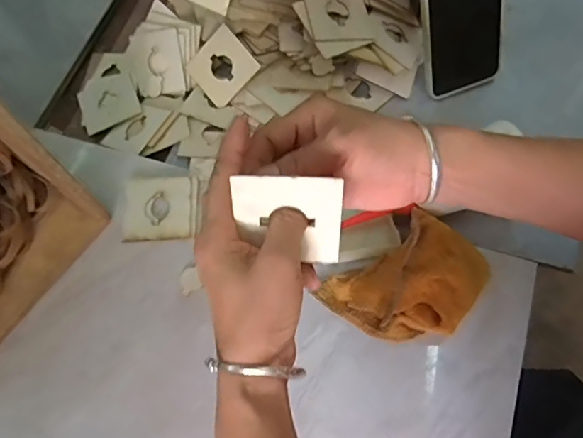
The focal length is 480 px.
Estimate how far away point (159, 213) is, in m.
0.45
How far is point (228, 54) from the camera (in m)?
0.49
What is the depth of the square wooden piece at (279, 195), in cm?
28.2
